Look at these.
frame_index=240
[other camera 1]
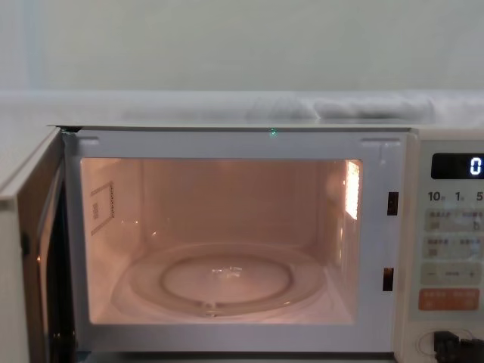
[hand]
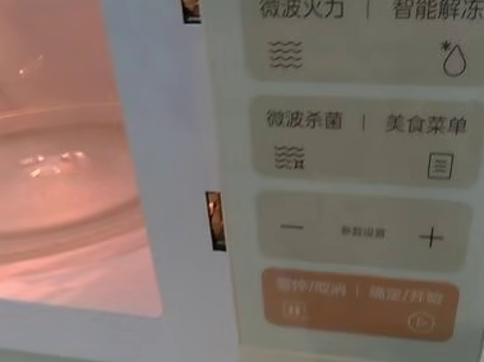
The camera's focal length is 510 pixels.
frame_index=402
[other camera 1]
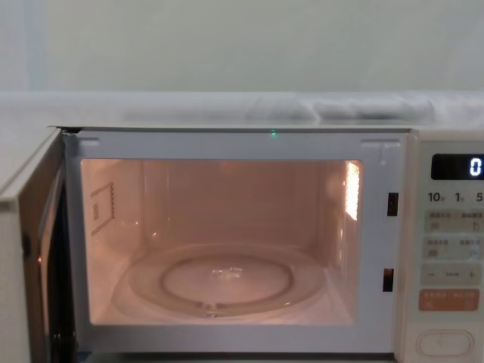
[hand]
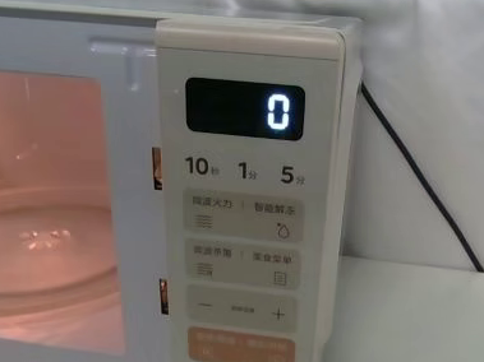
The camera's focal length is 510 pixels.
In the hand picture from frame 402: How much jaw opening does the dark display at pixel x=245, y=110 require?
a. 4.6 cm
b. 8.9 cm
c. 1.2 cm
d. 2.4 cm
d
